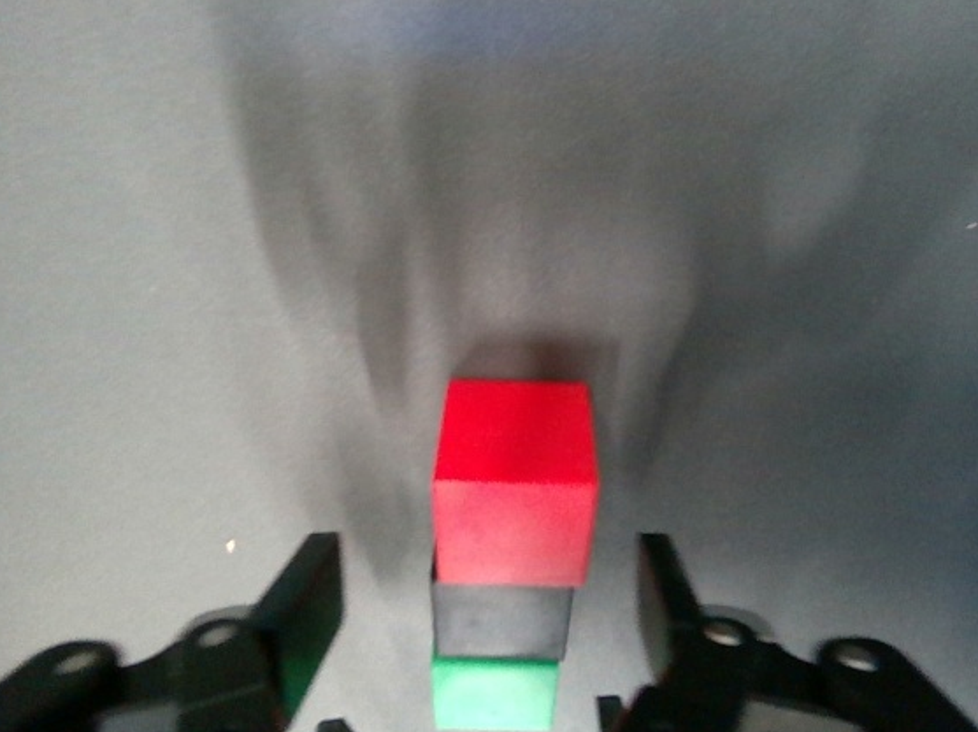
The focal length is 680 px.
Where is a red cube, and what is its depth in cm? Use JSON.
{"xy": [517, 480], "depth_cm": 13.5}
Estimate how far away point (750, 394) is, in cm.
17.3
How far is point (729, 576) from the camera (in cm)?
21.1
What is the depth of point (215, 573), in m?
0.208
